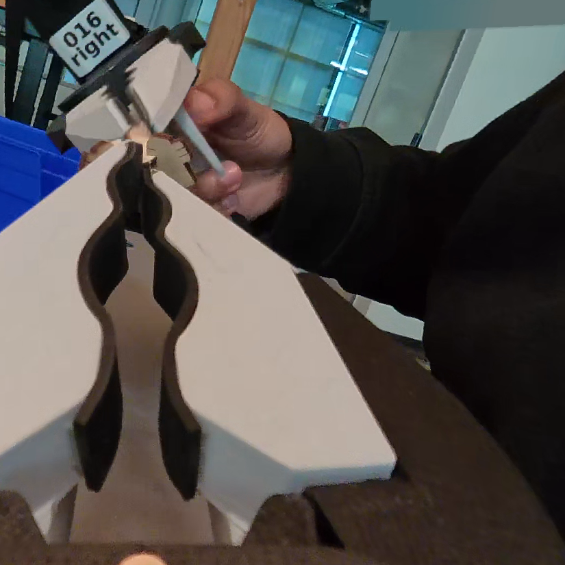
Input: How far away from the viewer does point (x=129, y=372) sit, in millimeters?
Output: 383
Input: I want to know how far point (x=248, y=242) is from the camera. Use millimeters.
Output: 103
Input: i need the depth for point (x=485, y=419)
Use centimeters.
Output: 29.0
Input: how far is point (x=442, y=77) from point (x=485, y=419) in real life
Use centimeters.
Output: 352.3
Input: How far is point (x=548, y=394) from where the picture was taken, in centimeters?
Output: 26.4
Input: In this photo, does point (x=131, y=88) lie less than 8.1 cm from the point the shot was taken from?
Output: no
